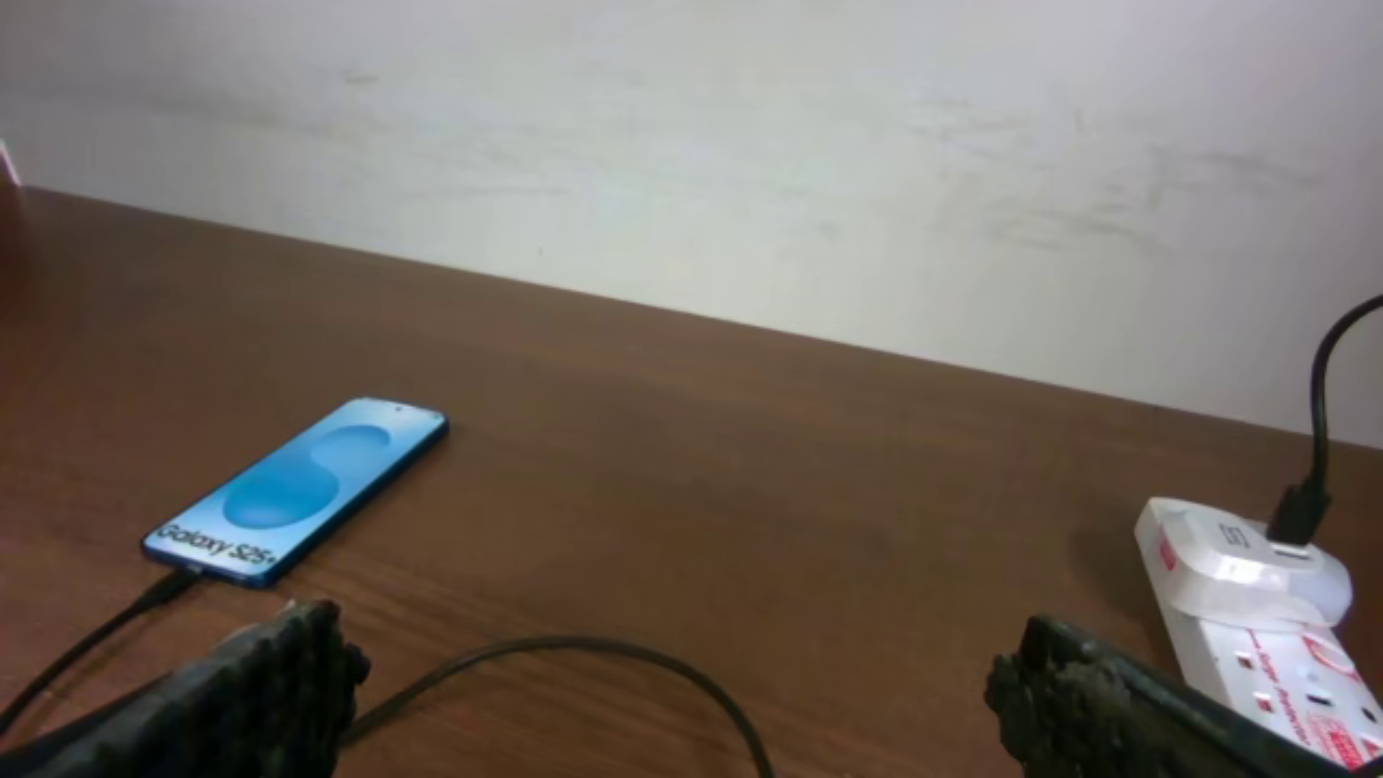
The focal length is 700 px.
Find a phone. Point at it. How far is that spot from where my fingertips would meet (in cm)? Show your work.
Where the fingertips would meet: at (683, 644), depth ~ 9.5 cm
Phone: at (238, 539), depth ~ 34.1 cm
Ahead = object depth - fingertip depth = 34.1 - 9.5 = 24.6 cm
Right of the fingertips ~ -21.9 cm
Down from the fingertips ~ 4.0 cm
Total distance = sqrt(ahead**2 + right**2 + down**2) = sqrt(24.6**2 + (-21.9)**2 + 4.0**2) = 33.2 cm
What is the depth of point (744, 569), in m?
0.365
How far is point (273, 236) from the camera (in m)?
0.770
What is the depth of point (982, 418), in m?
0.529
